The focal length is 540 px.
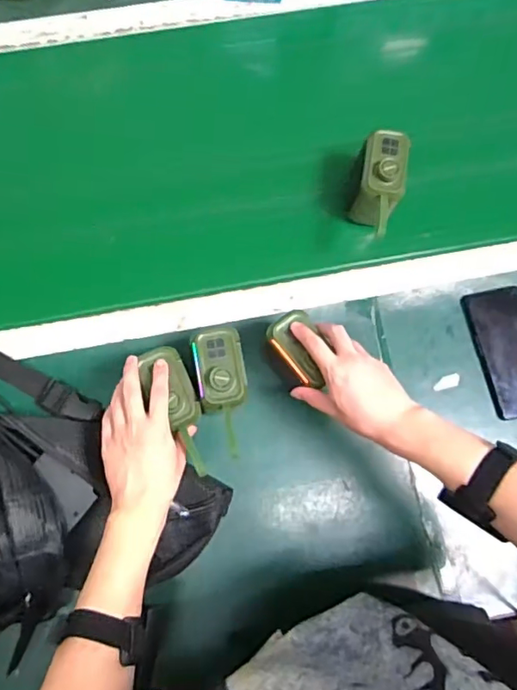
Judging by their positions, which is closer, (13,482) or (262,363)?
(13,482)

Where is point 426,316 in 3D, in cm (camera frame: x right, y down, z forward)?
(21.1, -3.6, 70.3)

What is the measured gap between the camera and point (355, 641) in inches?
15.46

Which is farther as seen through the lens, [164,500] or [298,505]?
[298,505]

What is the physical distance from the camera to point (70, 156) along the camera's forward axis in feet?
2.76

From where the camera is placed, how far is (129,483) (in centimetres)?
50.0

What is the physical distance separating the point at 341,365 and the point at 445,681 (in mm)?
275

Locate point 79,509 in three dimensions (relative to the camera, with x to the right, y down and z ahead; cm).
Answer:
(-19.5, 17.8, 56.4)

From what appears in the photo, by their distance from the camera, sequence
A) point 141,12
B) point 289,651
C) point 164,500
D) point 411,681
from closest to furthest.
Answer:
point 411,681, point 289,651, point 164,500, point 141,12

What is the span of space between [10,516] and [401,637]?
0.37 meters

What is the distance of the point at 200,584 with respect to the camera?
2.007ft

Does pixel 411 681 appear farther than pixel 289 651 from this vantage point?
No

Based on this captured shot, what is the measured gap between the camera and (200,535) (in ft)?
1.96

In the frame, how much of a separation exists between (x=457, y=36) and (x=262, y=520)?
0.86 m

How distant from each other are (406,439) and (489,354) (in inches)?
9.80

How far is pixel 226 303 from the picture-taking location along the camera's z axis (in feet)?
2.21

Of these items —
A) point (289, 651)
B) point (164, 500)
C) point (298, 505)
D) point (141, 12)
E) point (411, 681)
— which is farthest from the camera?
point (141, 12)

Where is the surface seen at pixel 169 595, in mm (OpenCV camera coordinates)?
(-105, 290, 611)

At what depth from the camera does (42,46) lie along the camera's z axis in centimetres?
73.8

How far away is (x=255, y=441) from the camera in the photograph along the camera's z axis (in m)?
0.65

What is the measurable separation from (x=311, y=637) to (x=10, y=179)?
75.1 cm

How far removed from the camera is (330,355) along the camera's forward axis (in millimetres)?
540

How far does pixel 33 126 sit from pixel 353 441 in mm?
652
